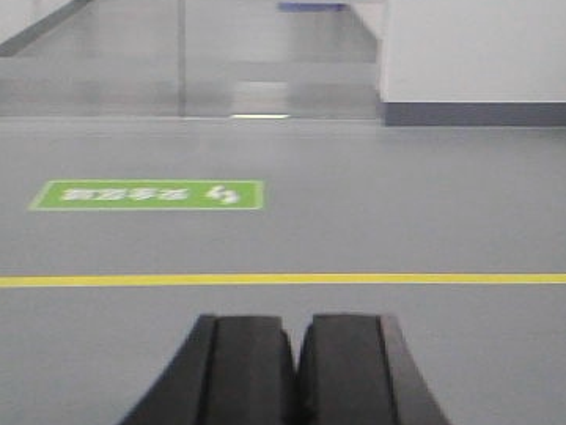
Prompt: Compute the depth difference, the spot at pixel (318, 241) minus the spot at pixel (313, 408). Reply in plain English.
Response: 2.21 m.

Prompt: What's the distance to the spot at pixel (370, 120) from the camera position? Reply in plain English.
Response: The spot at pixel (370, 120) sits about 3.51 m away.

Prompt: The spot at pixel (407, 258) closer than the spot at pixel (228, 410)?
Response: no

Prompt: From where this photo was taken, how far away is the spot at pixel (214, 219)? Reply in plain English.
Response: Close to 2.45 m.

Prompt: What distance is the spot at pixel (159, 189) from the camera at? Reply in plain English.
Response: 2.69 m from the camera.

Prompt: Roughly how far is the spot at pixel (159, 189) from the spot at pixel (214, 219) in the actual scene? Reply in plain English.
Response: Best guess: 0.33 m.

